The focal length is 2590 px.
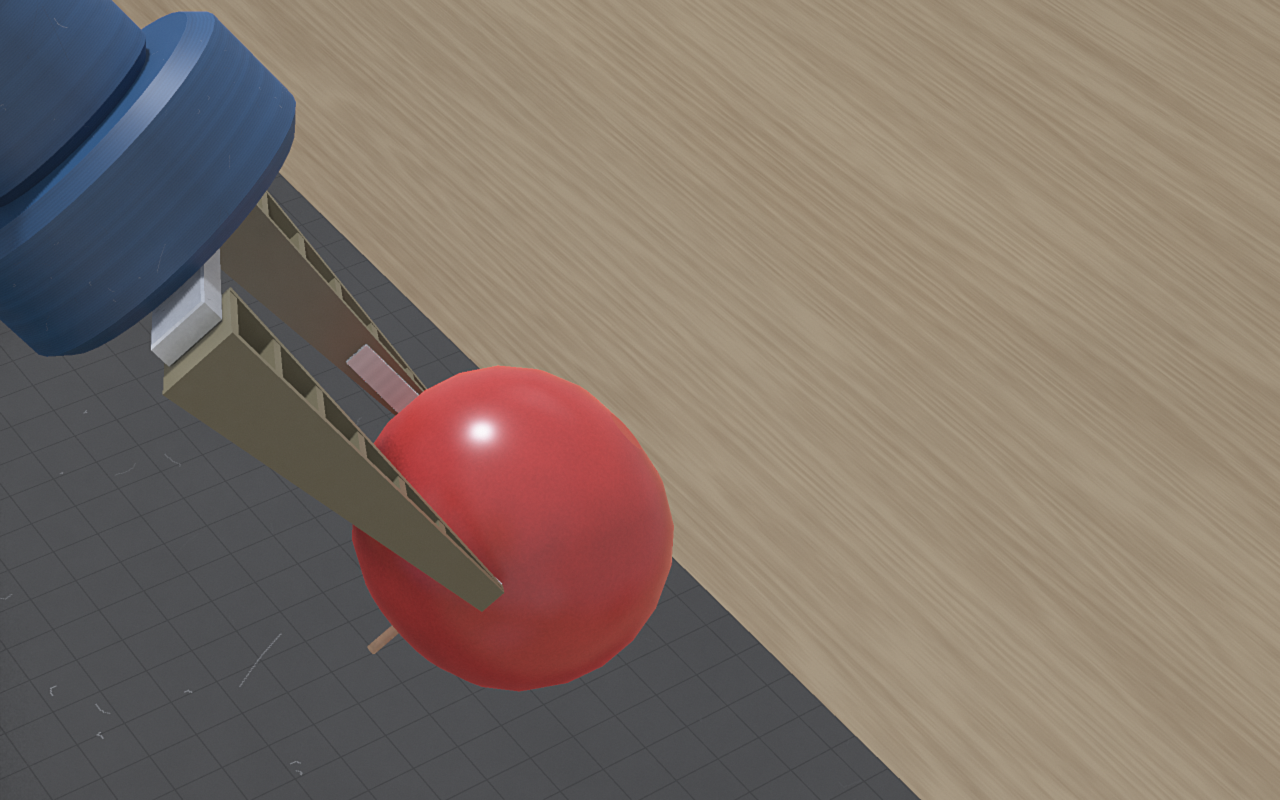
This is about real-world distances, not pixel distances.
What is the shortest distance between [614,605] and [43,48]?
0.175 m

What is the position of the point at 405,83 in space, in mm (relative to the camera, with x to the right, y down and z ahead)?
(-248, -334, 2739)

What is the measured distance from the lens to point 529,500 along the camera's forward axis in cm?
57.3

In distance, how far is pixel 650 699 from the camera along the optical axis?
2.690 ft

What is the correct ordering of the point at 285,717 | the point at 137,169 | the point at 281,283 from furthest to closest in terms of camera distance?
the point at 285,717
the point at 281,283
the point at 137,169

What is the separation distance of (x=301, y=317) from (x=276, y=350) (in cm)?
9.0

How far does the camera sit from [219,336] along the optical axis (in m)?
0.515

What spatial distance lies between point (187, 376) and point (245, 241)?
0.105 m

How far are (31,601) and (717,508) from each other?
1448 millimetres

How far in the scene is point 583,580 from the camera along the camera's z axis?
0.578 m

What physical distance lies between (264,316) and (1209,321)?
1.695 metres

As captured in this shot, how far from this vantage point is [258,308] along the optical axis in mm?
959

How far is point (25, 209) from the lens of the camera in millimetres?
528

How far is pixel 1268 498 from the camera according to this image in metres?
2.312

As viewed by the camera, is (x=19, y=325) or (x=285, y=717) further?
(x=285, y=717)

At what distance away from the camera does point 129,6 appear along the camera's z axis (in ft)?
9.261

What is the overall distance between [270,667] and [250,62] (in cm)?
31.2

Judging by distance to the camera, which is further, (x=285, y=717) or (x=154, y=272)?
(x=285, y=717)

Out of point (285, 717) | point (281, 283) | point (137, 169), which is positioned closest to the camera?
point (137, 169)

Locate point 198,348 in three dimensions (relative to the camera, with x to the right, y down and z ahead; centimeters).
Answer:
(-8.8, -1.0, 52.0)

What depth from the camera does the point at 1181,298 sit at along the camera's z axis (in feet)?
8.297

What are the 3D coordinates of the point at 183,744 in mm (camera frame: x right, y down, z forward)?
(-140, 106, 795)

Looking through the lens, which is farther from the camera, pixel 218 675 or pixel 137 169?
pixel 218 675
